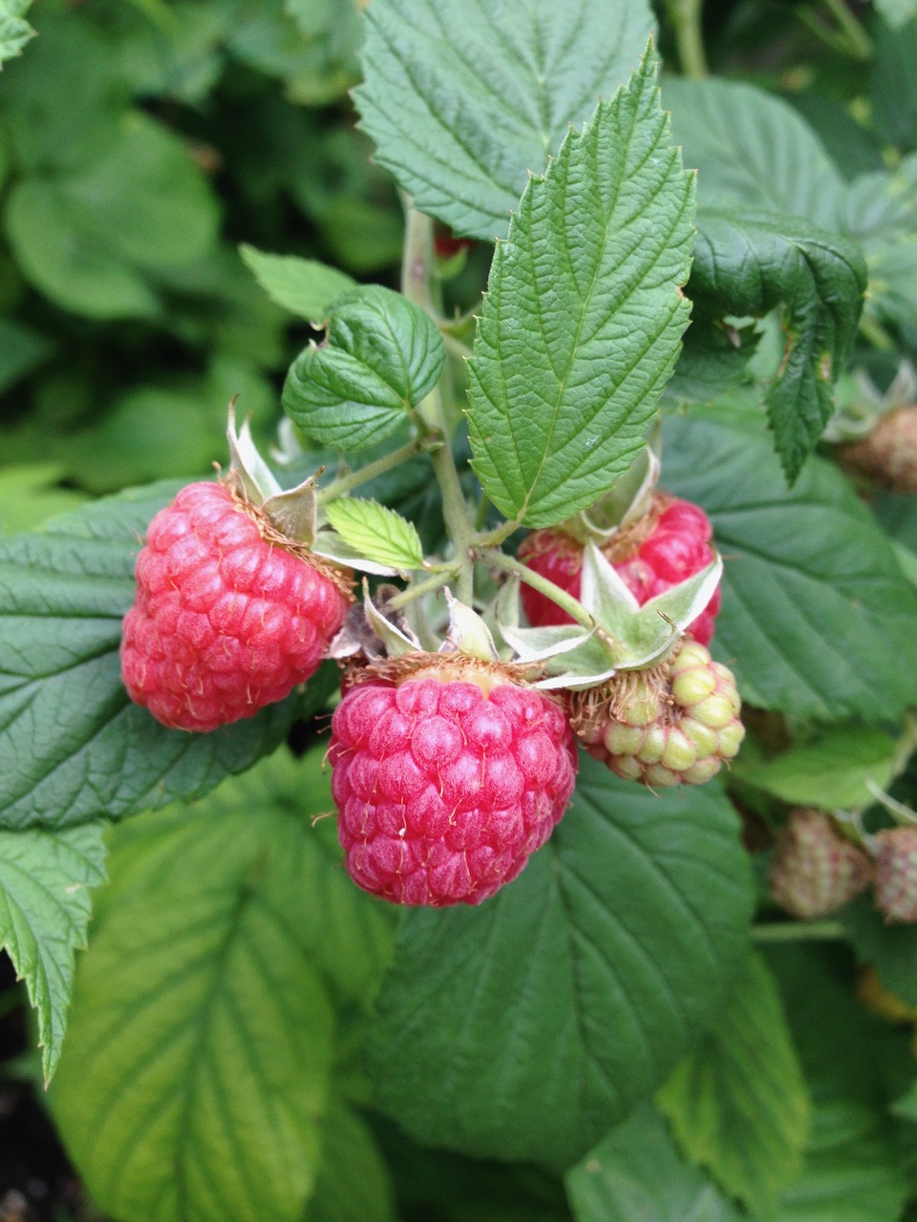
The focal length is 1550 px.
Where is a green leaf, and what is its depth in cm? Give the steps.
Pixel: (582, 313)
Edges: (523, 522), (651, 56)
Apparent size = sqrt((651 - 523)^2 + (522 - 56)^2) = 483 px
Actual size: about 3.9 cm
Distance from the camera = focal length * actual size / apparent size = 1550 * 3.9 / 483 = 12.5 cm
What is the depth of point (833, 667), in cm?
17.3
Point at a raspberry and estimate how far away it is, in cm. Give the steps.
Pixel: (223, 612)
Edges: (195, 727), (248, 505)
Apparent size = sqrt((248 - 195)^2 + (727 - 505)^2) = 228 px
Actual size: about 1.9 cm
Distance from the camera = focal length * actual size / apparent size = 1550 * 1.9 / 228 = 12.9 cm
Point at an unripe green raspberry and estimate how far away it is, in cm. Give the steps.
Pixel: (672, 725)
Edges: (579, 733), (738, 709)
Apparent size = sqrt((738 - 579)^2 + (733 - 709)^2) = 161 px
Actual size: about 1.3 cm
Distance from the camera = focal length * actual size / apparent size = 1550 * 1.3 / 161 = 12.5 cm
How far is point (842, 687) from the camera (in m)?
0.173
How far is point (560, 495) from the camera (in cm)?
13.1
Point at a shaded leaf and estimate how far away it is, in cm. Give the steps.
Pixel: (567, 978)
Edges: (410, 1131), (733, 812)
Apparent size = sqrt((733 - 410)^2 + (1131 - 812)^2) = 454 px
Actual size: about 5.0 cm
Distance from the camera = focal length * actual size / apparent size = 1550 * 5.0 / 454 = 17.1 cm
